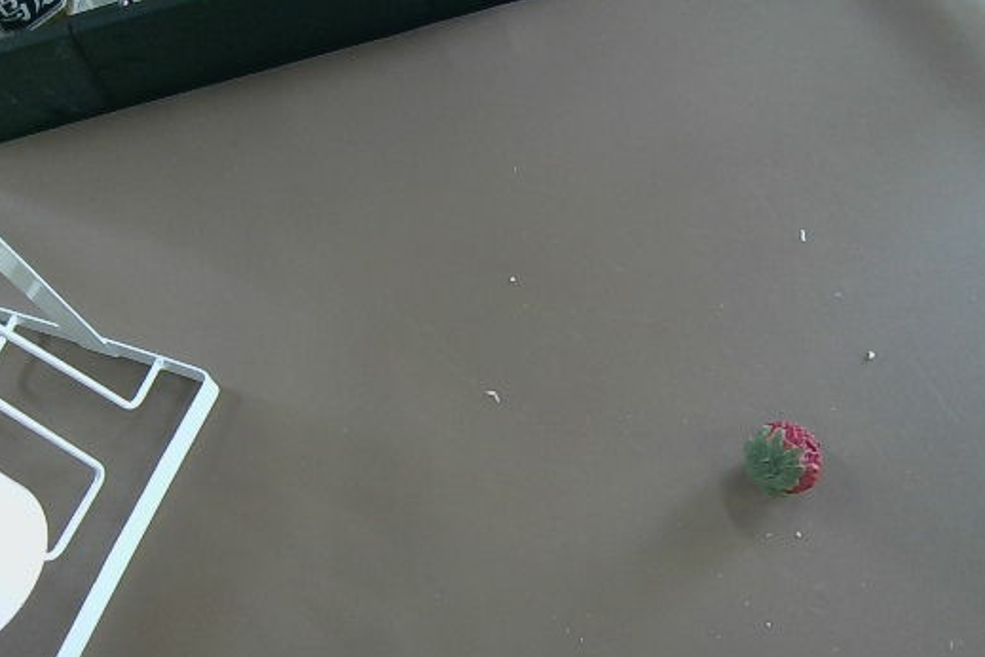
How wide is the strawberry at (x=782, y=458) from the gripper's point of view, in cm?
3.1 centimetres
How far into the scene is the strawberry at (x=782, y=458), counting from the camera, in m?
0.364 metres
